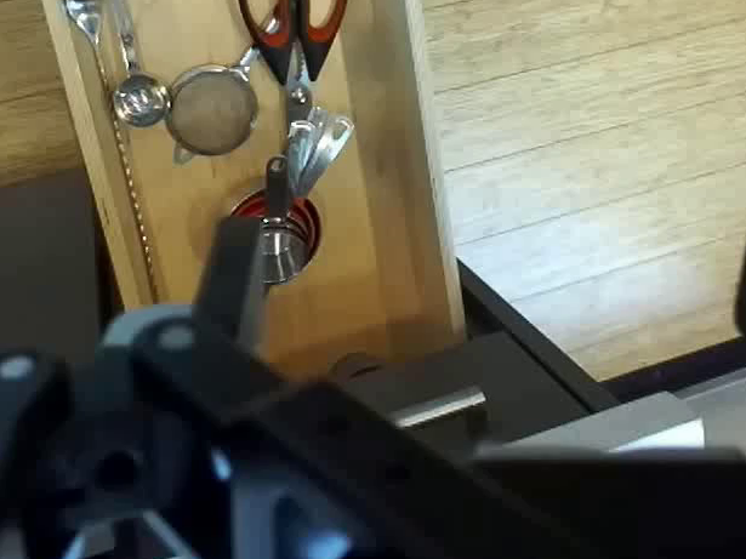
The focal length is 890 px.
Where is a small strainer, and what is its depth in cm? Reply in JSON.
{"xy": [211, 118], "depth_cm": 72.9}
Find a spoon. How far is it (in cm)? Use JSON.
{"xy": [141, 100], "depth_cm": 70.5}
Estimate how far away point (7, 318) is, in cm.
88.9
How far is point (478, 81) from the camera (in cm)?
152.1
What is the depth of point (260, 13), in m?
0.73
